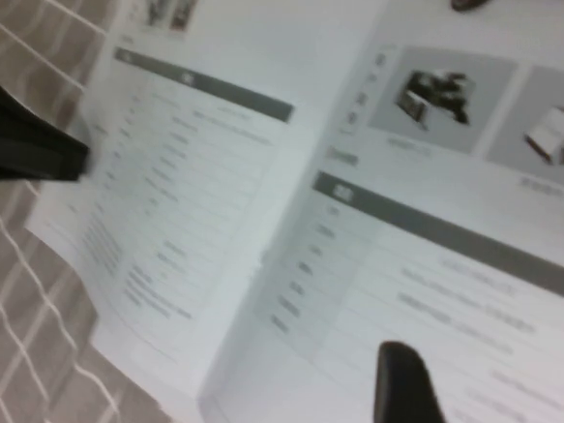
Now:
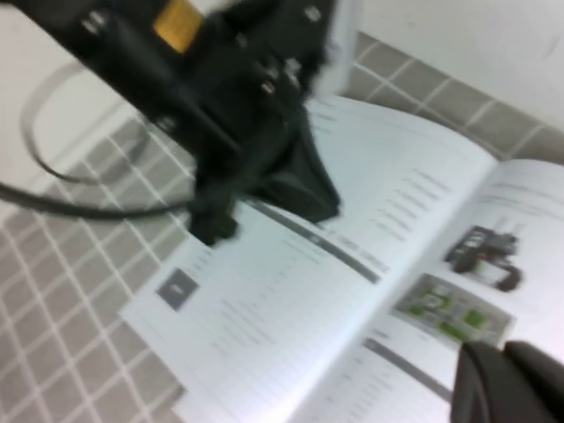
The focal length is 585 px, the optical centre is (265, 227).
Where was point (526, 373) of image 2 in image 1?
on the gripper
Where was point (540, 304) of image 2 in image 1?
out of view
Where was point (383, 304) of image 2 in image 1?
[330, 94]
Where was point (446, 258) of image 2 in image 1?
out of view
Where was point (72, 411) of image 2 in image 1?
[9, 367]
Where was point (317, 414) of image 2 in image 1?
[254, 315]
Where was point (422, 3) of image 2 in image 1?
out of view
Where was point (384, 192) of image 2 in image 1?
out of view
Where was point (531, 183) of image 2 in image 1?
out of view
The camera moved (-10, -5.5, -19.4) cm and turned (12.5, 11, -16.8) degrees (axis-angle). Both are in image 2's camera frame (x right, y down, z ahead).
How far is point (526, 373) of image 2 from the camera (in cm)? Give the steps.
Match in image 1: it moves with the camera, so can't triangulate
Estimated depth ≈ 10.1 cm
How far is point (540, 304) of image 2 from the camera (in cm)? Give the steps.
Match in image 1: out of view, so can't triangulate
Estimated depth ≈ 37.5 cm
